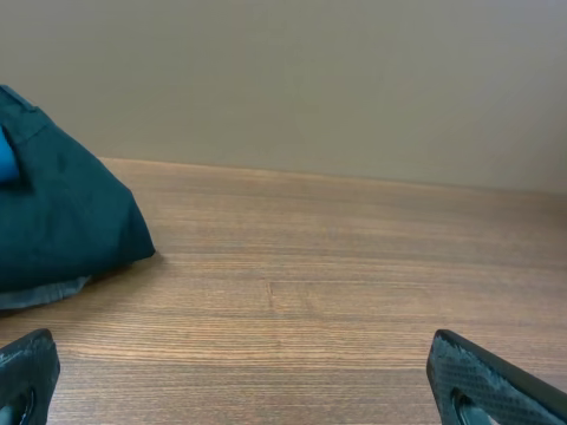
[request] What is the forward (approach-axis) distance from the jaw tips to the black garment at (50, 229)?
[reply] about 19.0 centimeters
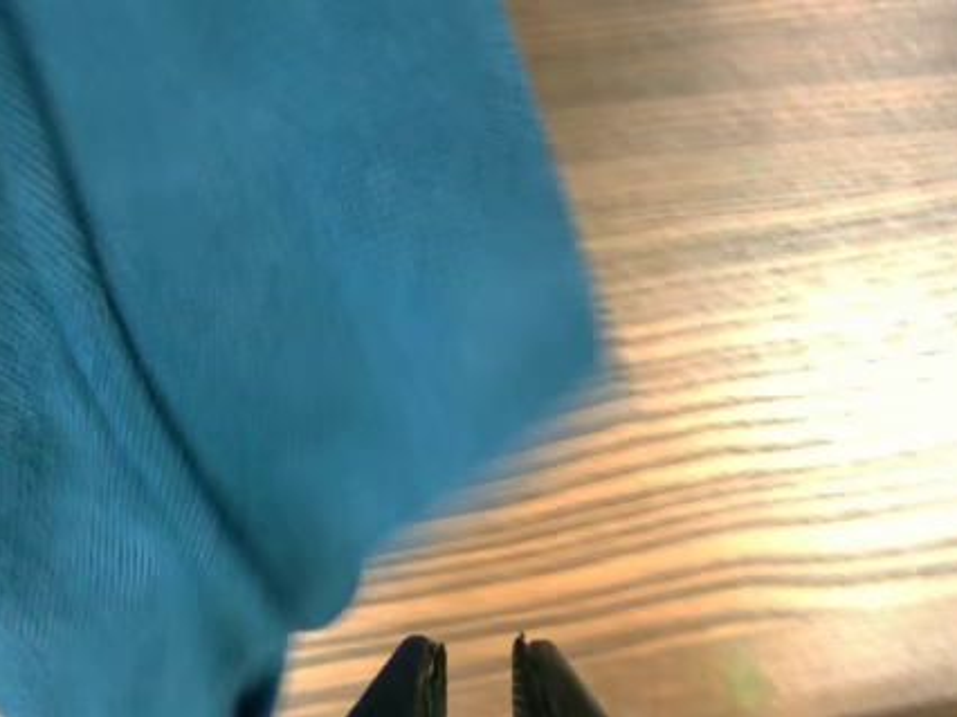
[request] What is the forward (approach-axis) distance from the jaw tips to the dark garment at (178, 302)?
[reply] about 9.7 centimeters
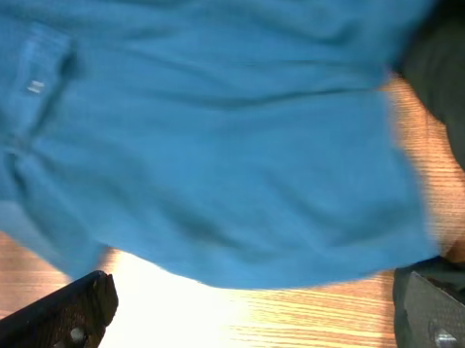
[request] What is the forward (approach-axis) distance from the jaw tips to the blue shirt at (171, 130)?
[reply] about 23.0 centimeters
